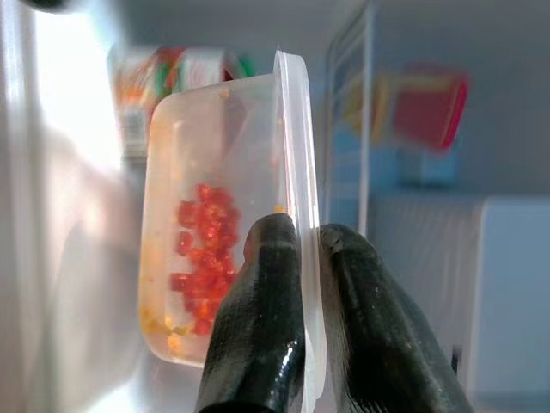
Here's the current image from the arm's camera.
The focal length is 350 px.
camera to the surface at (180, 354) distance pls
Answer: Roughly 140 mm.
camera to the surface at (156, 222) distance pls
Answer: Roughly 147 mm.
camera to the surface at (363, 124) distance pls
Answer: Roughly 311 mm.
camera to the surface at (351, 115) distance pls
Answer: Roughly 321 mm.
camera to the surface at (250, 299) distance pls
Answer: Roughly 63 mm.
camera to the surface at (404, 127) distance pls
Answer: Roughly 301 mm.
